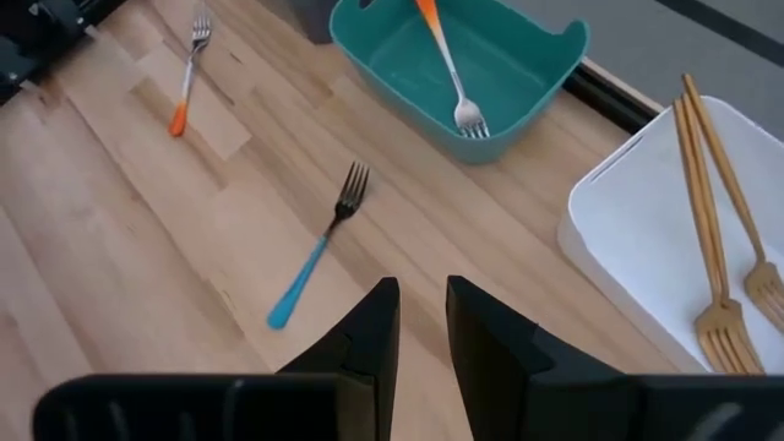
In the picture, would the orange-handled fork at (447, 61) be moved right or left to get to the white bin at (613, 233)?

right

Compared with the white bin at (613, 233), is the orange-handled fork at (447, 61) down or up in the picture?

up

